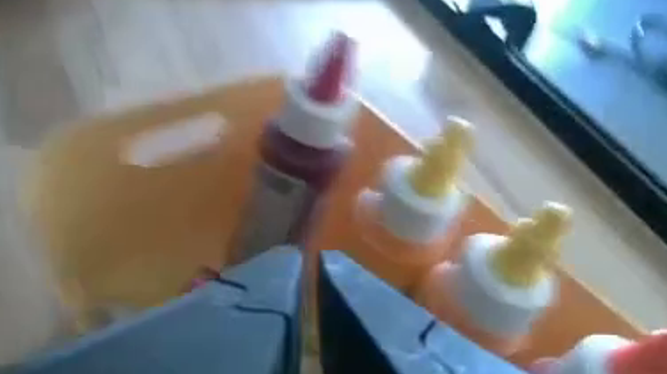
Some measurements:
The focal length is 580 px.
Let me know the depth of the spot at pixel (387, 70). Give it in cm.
44.9 cm
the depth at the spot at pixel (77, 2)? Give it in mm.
381 mm
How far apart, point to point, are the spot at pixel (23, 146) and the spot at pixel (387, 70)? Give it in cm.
27.4 cm
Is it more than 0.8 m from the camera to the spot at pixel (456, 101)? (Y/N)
N
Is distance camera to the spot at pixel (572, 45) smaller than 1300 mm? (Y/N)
N
